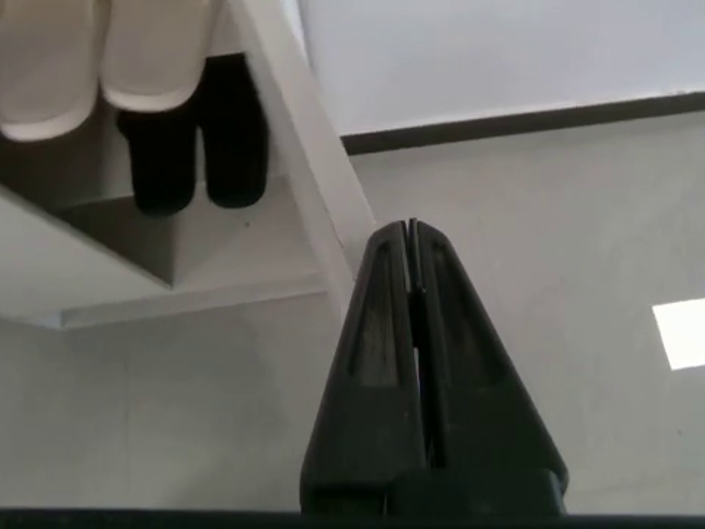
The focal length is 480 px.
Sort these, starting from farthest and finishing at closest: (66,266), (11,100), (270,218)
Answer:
(270,218) > (66,266) > (11,100)

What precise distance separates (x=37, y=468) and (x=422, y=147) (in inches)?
40.75

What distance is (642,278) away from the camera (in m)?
0.957

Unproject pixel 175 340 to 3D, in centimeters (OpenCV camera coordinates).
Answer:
(-37.0, 15.9, 102.2)

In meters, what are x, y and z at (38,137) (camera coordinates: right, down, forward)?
(-0.252, -0.102, 0.395)

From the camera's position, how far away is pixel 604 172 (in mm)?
1002

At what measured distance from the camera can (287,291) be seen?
3.344ft

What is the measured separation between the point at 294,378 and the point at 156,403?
0.288m

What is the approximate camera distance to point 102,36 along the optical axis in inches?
16.42

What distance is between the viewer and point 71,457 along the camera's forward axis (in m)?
0.995

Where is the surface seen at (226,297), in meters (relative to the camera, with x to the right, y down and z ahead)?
(-0.263, 0.070, 1.023)

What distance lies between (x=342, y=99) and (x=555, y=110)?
0.471 meters

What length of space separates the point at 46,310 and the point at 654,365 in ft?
3.803

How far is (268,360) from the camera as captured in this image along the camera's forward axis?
1000mm

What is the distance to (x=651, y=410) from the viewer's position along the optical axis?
2.990 feet

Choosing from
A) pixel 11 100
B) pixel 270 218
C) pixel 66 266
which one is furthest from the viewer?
pixel 270 218

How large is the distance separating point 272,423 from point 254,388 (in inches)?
3.12

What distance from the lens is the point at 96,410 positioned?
1008mm

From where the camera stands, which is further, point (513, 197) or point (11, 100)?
point (513, 197)

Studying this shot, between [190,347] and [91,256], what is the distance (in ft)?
1.295

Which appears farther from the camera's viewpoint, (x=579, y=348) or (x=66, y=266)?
(x=579, y=348)

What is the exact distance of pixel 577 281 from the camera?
96.7 centimetres

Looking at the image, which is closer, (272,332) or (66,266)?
(66,266)
